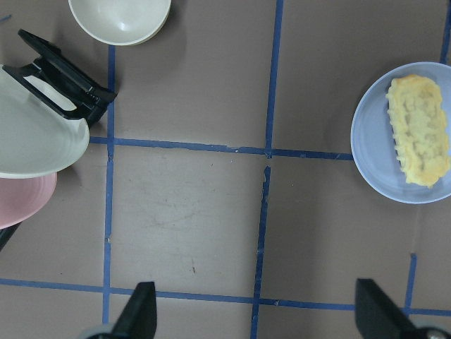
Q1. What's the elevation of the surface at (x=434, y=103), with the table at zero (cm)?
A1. Approx. 4.9 cm

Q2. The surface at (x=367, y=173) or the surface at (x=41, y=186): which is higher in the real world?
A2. The surface at (x=41, y=186)

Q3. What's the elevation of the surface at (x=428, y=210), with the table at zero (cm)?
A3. Approx. 0.0 cm

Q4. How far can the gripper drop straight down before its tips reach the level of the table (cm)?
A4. Approx. 34.2 cm

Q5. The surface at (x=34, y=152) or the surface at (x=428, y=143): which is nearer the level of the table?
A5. The surface at (x=428, y=143)

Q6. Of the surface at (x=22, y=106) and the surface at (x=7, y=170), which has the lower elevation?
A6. The surface at (x=22, y=106)

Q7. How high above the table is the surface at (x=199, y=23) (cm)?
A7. Approx. 0.0 cm

